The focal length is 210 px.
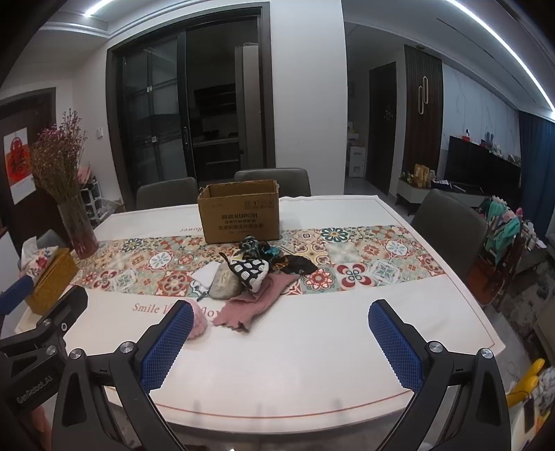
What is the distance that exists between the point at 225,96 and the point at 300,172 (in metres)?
3.158

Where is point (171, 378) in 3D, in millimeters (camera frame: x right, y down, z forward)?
(-198, 252, 288)

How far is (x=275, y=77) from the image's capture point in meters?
1.307

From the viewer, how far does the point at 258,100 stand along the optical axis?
1.556 m

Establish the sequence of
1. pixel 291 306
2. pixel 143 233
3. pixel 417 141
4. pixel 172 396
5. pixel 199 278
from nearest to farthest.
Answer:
1. pixel 172 396
2. pixel 291 306
3. pixel 199 278
4. pixel 143 233
5. pixel 417 141

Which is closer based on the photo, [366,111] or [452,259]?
[452,259]

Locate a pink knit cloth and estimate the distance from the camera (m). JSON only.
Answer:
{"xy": [255, 301], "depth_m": 0.441}

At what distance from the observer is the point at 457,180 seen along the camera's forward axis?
91.19 inches

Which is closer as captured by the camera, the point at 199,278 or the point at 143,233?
the point at 199,278

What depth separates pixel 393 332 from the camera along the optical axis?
0.266 ft

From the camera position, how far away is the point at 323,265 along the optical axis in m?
0.554

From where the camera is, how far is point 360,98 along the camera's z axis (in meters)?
3.192

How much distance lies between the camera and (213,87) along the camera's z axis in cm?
289.5

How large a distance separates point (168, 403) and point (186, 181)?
974mm

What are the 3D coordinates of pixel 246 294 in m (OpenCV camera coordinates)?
(-0.075, 0.121, 0.457)

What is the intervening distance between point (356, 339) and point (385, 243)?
37.6 cm

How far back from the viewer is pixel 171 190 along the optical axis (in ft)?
3.222

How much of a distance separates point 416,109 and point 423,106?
11.0cm
